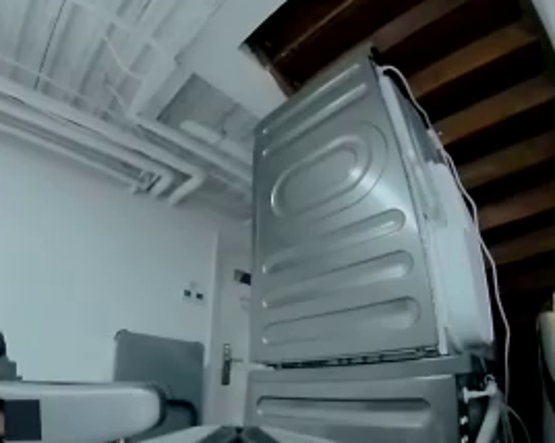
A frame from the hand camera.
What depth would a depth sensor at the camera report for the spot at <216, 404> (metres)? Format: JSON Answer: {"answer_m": 2.14}
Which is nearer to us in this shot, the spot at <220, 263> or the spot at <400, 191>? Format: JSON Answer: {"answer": "spot at <400, 191>"}
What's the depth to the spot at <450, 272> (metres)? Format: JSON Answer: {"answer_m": 0.55}
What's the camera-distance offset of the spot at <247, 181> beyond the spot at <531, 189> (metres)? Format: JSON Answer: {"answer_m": 0.81}
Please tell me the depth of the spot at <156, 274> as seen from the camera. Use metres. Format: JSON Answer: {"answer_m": 2.24}
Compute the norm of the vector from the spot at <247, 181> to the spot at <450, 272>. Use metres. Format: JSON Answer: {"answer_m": 1.99}
